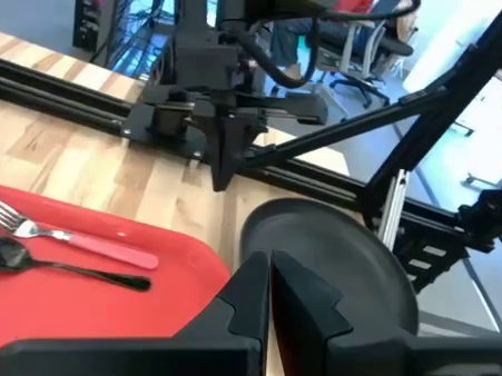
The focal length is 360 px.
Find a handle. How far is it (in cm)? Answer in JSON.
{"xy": [104, 246], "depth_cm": 39.1}
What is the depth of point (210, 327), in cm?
6.2
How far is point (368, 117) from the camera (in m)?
0.52
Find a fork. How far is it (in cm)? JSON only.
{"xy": [0, 211], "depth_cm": 37.0}
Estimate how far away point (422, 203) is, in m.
0.69
